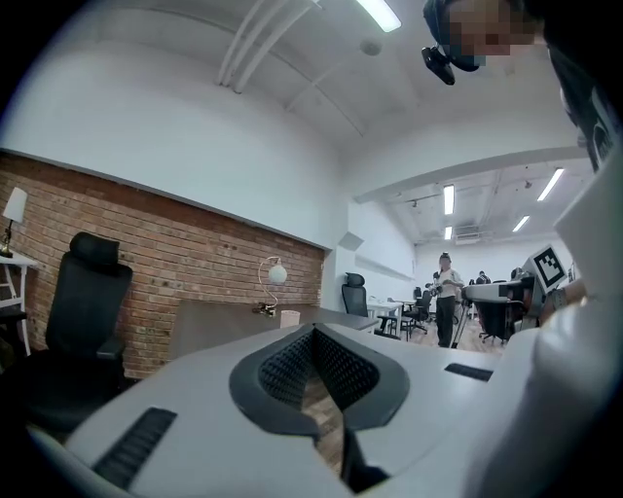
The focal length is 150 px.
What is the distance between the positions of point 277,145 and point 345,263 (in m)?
1.578

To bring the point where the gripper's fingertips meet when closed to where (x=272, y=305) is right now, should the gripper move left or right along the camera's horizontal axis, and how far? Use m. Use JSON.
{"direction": "left", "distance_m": 0.290}

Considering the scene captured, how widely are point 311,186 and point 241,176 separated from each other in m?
0.811

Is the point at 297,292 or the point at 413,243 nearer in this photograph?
the point at 297,292

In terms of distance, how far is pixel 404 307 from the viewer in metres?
3.417

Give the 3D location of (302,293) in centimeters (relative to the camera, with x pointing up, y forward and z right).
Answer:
(-48.5, 155.0, -9.6)

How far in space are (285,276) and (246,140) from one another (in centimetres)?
128.1

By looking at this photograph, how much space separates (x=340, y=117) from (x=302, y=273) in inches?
86.45

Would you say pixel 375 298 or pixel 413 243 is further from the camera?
pixel 413 243

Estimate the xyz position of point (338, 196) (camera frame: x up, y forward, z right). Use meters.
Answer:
(0.707, 1.918, 0.370)

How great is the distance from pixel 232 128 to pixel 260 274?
1371 mm

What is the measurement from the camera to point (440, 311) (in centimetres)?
176.5

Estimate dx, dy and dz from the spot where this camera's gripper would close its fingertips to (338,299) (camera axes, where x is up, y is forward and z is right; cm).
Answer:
(-53.6, 153.6, 30.9)

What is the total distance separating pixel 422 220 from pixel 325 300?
4539mm

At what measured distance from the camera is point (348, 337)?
92 millimetres

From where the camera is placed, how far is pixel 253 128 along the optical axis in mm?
1169

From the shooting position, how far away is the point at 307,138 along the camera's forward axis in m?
1.710

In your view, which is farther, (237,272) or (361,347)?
(237,272)

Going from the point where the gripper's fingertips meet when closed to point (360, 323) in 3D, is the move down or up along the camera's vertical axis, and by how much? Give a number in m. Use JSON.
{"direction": "down", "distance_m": 0.453}

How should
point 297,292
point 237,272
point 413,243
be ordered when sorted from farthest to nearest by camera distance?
point 413,243, point 297,292, point 237,272

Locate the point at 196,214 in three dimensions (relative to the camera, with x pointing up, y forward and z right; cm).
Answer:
(26.0, 93.0, -86.9)

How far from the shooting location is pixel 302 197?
1525 mm

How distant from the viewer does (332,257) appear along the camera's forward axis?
1.755 metres

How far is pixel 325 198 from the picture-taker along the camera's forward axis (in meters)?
1.796

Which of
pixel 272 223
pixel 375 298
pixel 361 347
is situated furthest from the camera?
pixel 375 298

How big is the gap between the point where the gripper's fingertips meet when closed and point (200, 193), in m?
1.166

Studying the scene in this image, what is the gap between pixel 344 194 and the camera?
1869mm
